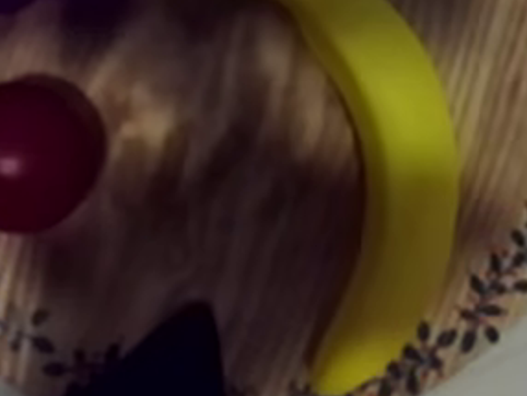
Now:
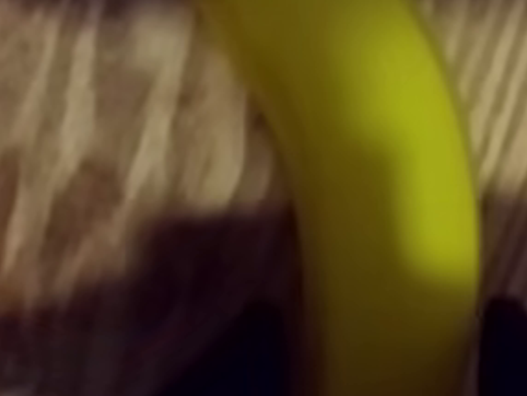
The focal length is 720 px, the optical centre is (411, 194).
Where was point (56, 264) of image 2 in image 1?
[210, 190]
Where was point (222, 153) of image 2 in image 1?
[310, 121]
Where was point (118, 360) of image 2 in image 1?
[249, 246]
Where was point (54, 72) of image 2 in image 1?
[212, 77]
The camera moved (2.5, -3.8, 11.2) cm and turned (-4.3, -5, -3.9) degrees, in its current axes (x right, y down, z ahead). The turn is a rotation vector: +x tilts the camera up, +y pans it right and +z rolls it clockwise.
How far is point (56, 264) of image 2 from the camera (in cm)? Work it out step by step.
In image 1: (210, 190)
Lens distortion: too large to triangulate
Depth ~ 13.1 cm
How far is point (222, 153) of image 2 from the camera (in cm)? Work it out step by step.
In image 1: (310, 121)
Lens distortion: too large to triangulate
Depth ~ 13.5 cm
